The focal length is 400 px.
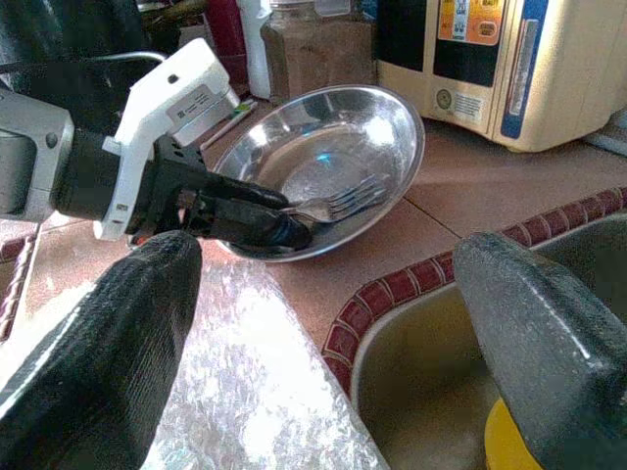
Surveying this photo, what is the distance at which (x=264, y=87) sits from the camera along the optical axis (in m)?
0.557

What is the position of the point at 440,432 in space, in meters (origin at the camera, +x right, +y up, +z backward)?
(0.098, -0.154, -0.293)

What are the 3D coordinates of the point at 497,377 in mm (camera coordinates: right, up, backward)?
(39, -31, -80)

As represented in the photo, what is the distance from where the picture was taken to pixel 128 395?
60 mm

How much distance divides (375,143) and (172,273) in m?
0.238

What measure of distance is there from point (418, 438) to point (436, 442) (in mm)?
13

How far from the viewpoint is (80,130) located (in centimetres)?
19.0

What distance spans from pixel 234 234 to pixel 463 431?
22.7cm

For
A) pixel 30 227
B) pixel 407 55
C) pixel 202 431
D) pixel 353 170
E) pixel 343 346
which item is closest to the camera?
pixel 202 431

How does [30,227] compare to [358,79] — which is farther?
[358,79]

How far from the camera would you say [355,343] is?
22.2 cm

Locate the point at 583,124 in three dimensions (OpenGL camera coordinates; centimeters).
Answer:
(23.0, 8.8, -32.6)

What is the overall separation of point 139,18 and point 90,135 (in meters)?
0.291

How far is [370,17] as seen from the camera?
42.5cm

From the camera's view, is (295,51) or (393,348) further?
(295,51)

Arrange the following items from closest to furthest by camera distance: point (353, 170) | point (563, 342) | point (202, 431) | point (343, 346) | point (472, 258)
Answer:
point (563, 342), point (472, 258), point (202, 431), point (343, 346), point (353, 170)

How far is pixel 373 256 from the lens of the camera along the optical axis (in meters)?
0.264

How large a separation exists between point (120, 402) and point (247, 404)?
0.271 feet

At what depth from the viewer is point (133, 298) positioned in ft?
0.217

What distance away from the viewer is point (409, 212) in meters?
0.302

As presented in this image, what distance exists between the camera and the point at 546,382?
65 mm

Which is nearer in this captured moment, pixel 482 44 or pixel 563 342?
pixel 563 342

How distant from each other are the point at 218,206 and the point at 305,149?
0.402 feet
